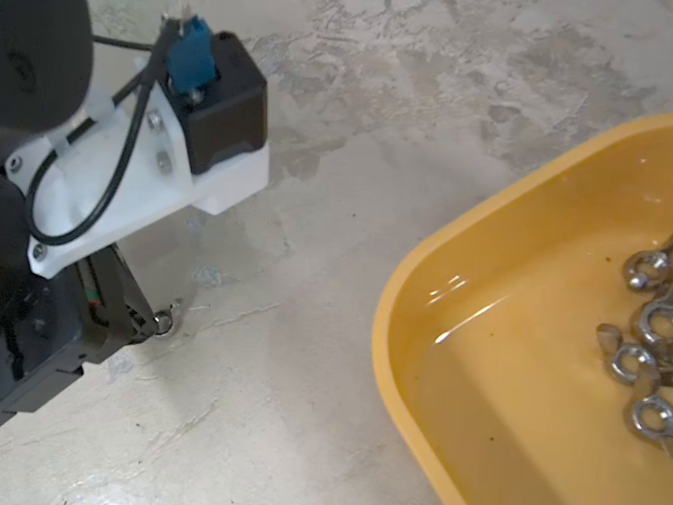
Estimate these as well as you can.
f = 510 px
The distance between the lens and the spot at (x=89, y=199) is 14 cm.
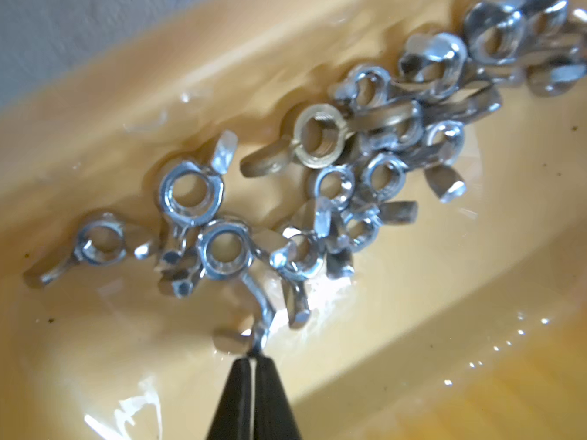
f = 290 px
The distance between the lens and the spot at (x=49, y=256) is 8 cm.
